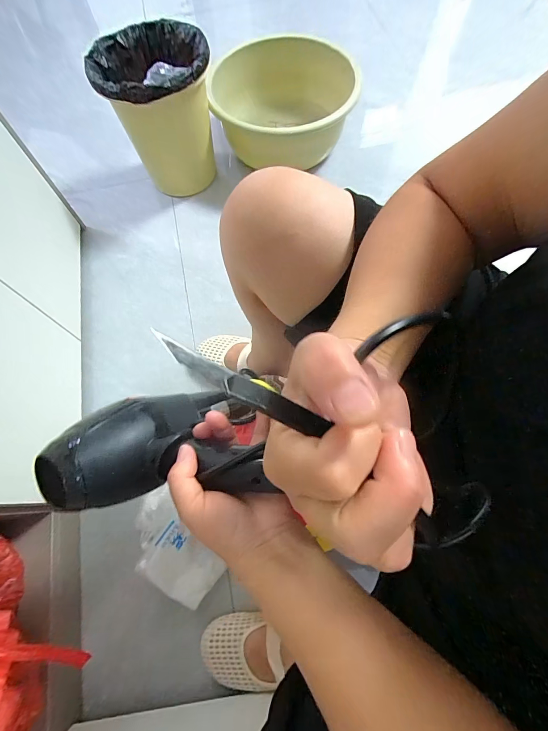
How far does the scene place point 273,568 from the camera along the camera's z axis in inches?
8.68

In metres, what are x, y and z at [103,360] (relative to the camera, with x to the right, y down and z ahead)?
(-0.373, -0.011, 0.734)

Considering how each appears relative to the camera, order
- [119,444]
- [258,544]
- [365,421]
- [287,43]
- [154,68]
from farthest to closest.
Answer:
[287,43], [154,68], [119,444], [258,544], [365,421]

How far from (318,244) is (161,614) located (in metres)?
0.706

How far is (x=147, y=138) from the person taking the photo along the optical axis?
75.2 centimetres

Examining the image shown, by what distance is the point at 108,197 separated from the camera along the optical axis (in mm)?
928

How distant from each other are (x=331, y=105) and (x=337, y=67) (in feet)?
0.395

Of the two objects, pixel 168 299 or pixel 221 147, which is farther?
pixel 221 147

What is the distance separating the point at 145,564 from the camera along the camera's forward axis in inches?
21.43

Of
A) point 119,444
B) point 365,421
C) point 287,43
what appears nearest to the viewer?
point 365,421

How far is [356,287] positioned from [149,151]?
2.614 feet

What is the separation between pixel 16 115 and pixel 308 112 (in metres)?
1.180

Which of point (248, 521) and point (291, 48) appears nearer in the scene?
point (248, 521)

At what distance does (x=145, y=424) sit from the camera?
0.299 m

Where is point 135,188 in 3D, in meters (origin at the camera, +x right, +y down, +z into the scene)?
(-0.383, -0.490, 0.930)

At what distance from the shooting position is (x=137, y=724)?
0.475 meters

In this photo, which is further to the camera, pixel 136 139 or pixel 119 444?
pixel 136 139

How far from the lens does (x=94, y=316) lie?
0.778 metres

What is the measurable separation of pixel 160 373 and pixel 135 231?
0.439m

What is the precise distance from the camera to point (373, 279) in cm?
22.5

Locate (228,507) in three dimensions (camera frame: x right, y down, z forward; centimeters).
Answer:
(-3.3, 10.1, 24.0)

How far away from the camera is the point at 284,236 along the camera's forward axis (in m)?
0.291

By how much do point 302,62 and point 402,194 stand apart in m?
0.972
